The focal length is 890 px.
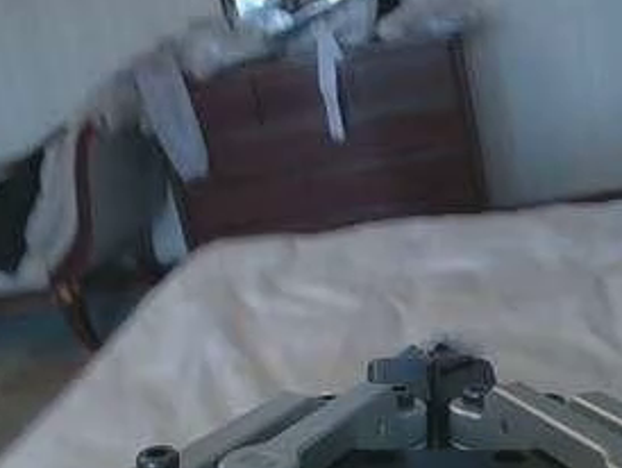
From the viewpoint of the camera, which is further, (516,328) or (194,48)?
(194,48)

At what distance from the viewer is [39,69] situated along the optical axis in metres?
3.84

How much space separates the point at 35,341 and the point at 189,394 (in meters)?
2.54

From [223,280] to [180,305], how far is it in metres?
0.11

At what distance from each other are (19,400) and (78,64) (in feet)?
4.87

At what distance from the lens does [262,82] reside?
10.463 feet

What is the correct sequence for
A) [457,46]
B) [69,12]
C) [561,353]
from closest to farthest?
[561,353]
[457,46]
[69,12]

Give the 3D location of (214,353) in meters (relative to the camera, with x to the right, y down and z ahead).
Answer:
(-0.138, 0.172, 1.328)

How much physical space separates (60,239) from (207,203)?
536 mm

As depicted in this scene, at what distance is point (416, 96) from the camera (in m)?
3.10

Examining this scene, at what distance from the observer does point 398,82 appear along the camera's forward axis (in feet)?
10.17

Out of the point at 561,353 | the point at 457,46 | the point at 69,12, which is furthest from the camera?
the point at 69,12

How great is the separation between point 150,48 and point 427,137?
1116 millimetres

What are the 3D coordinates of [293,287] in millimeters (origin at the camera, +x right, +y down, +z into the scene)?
(-26, 89, 1540)

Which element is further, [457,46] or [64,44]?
[64,44]

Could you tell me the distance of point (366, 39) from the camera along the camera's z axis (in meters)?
3.14

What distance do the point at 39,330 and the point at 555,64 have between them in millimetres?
2311

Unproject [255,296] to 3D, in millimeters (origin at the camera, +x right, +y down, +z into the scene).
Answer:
(-91, 104, 1534)

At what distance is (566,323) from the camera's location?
116.4cm

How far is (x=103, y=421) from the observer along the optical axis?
3.869 ft

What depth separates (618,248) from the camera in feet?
4.58

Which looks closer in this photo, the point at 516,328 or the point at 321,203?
the point at 516,328

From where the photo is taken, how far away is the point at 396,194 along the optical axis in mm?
3218
